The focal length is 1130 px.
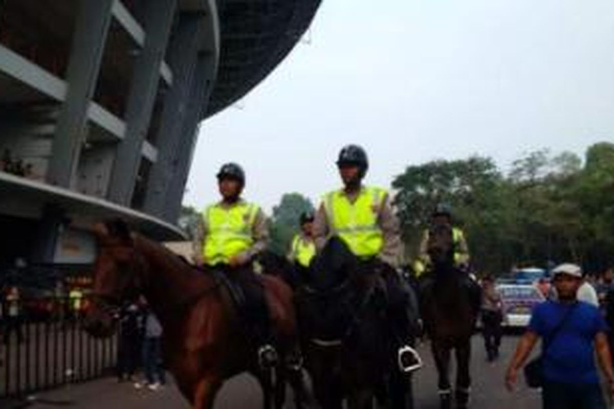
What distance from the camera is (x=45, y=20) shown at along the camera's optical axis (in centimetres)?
3988

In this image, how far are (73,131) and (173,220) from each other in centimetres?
2291

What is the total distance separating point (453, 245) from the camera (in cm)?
1311

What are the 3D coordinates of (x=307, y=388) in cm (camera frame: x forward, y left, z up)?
(1306, 0, -213)

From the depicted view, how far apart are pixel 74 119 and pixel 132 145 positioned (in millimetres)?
7302

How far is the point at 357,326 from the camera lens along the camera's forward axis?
28.9 feet

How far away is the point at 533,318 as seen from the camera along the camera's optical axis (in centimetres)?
886

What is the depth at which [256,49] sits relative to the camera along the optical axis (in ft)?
229

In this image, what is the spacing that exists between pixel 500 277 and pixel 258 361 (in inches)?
2071

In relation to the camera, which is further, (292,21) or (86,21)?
(292,21)

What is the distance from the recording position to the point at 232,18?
210ft

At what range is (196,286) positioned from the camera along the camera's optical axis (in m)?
9.76

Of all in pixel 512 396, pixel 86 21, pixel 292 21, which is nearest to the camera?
pixel 512 396

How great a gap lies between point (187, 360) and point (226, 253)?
1562 millimetres

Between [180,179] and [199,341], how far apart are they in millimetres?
49353

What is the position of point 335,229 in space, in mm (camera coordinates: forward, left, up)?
(9680, -244, -218)

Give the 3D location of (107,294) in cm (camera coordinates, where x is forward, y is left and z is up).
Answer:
(878, 155, -70)

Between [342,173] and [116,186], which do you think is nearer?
[342,173]

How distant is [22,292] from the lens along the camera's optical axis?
22.1m

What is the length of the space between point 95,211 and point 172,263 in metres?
31.6

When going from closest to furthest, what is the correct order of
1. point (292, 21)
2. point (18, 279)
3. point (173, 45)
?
point (18, 279) < point (173, 45) < point (292, 21)

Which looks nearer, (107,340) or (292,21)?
(107,340)

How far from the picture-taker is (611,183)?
247ft
